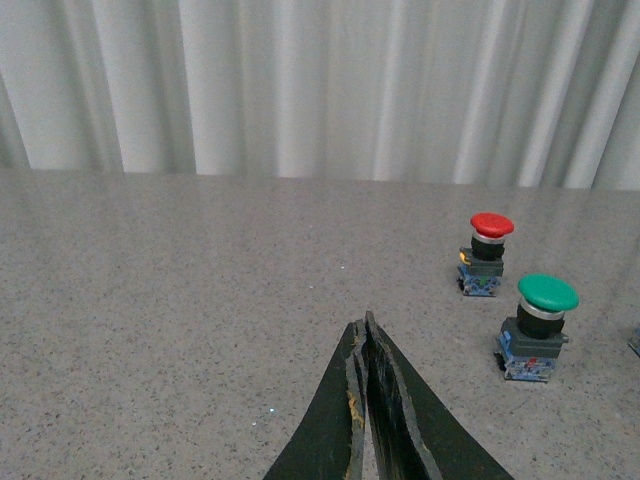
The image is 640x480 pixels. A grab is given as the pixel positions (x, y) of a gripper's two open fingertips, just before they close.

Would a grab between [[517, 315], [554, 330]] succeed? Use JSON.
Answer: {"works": false, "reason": "too_narrow"}

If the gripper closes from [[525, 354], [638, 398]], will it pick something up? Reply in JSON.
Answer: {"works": false, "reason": "misses"}

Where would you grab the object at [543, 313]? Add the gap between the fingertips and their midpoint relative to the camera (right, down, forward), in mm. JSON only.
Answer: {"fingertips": [[493, 307], [583, 340]], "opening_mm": 60, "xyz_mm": [153, 55, 281]}

